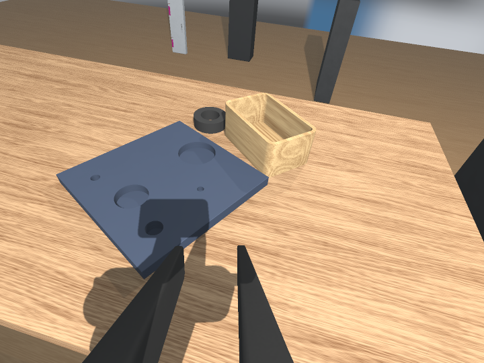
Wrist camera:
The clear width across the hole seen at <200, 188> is 0.9 centimetres.
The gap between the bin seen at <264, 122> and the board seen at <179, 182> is 1.0 centimetres.
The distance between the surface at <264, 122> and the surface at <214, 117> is 8.8 centimetres.
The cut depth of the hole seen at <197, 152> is 1.1 centimetres.
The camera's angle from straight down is 47 degrees.
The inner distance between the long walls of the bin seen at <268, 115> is 7.3 centimetres.
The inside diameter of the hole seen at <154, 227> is 2.0 centimetres.
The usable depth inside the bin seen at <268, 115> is 5.2 centimetres.
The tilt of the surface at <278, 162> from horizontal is 90 degrees.
